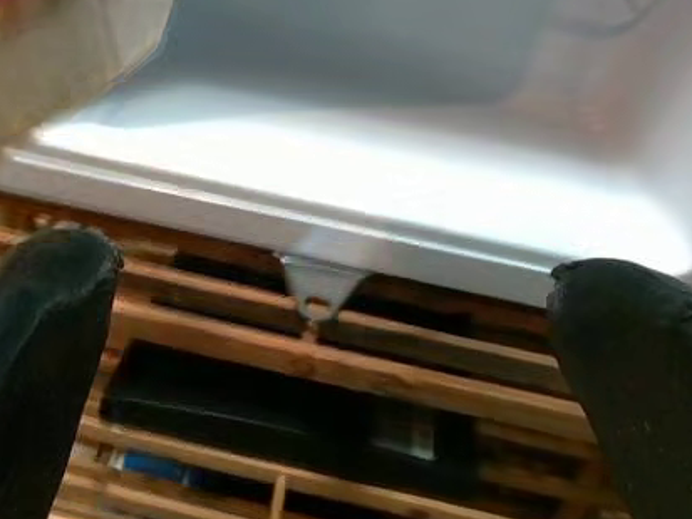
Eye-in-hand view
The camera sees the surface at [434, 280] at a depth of 12.9 in.
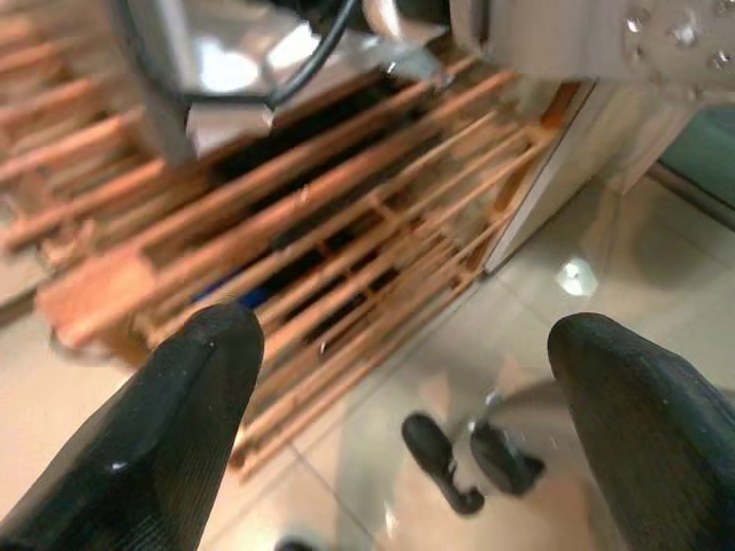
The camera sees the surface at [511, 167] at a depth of 22.6 in.
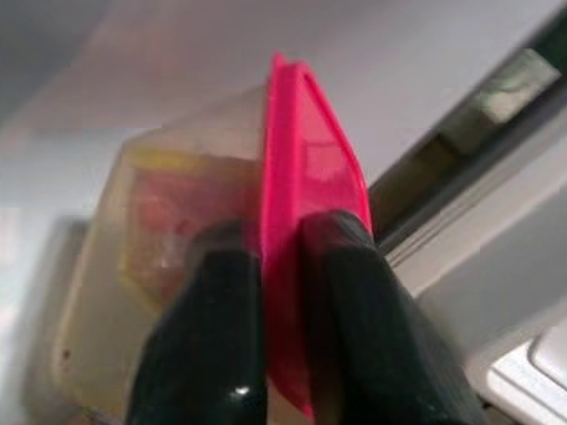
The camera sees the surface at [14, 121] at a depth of 8.7 in.
